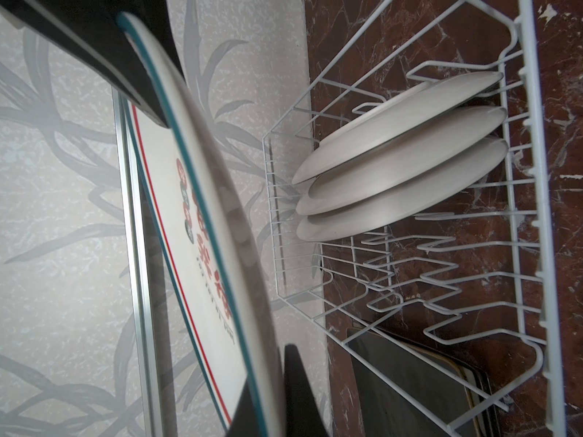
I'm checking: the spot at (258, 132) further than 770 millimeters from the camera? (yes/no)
no
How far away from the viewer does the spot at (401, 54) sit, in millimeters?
339 millimeters
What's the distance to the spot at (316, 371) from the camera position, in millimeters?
636 millimeters
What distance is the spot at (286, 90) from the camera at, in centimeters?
59.2 centimeters
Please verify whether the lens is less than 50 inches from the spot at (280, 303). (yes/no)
yes
